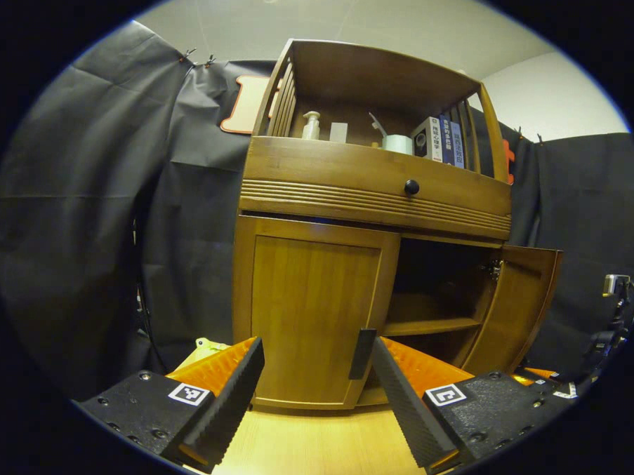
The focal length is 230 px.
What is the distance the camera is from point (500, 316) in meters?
0.339

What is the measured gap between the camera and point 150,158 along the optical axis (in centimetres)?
51.7

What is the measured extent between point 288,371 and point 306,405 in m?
0.147

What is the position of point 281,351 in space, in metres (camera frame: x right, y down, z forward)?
(-0.069, 0.249, 0.381)

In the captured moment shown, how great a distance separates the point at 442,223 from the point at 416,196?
0.073 metres

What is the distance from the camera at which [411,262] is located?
26.94 inches

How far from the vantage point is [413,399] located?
6.5cm

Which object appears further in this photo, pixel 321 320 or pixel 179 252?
pixel 179 252

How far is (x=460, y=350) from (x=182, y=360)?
0.902 meters

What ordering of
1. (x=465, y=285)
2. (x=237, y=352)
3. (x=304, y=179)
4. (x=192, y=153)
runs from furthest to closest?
1. (x=192, y=153)
2. (x=465, y=285)
3. (x=304, y=179)
4. (x=237, y=352)

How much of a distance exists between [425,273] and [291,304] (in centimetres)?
50.2

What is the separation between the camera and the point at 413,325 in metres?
0.403

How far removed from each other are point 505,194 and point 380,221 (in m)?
0.318

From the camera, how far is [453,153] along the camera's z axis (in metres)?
0.547

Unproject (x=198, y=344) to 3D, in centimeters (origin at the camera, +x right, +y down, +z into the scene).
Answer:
(-31.5, 31.7, 47.3)

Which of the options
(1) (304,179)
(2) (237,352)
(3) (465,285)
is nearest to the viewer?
(2) (237,352)

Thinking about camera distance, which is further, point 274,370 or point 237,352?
point 274,370

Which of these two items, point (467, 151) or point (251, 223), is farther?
point (467, 151)

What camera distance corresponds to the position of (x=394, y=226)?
358 millimetres

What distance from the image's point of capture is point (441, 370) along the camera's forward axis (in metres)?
0.088

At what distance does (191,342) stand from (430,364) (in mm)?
847

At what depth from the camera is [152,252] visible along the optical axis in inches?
22.87

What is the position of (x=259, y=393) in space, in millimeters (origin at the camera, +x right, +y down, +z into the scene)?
(-140, 420, 402)
